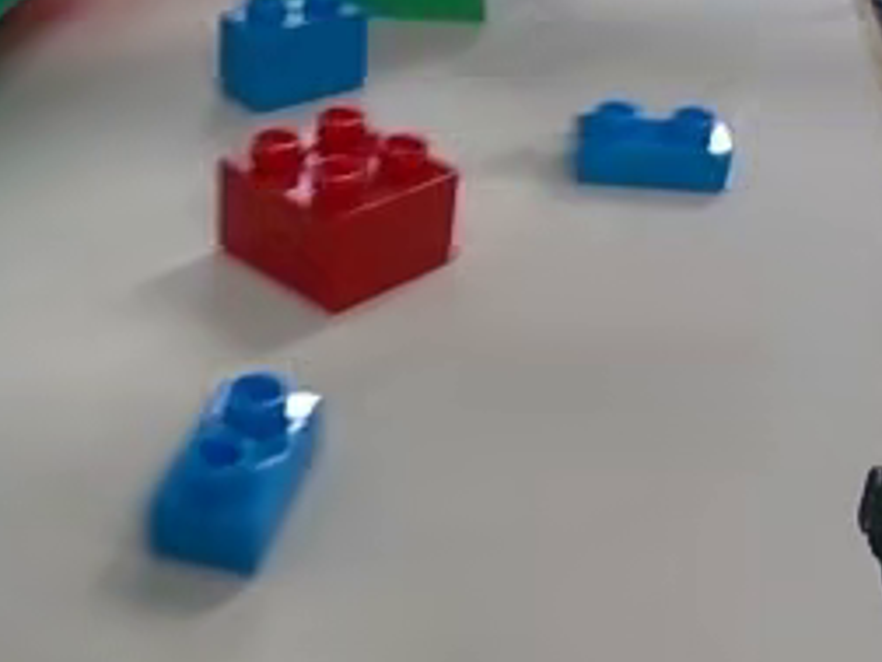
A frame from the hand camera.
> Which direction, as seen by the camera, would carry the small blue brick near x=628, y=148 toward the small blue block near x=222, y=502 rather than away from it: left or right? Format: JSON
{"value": "left"}
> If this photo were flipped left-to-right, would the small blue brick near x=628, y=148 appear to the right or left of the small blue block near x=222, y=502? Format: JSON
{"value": "left"}
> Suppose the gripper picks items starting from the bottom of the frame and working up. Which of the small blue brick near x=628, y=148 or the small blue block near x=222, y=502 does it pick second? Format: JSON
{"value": "the small blue brick"}
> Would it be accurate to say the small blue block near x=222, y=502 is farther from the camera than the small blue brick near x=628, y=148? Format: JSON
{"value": "no"}
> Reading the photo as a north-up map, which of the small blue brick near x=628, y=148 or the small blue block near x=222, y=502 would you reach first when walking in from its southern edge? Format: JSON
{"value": "the small blue block"}
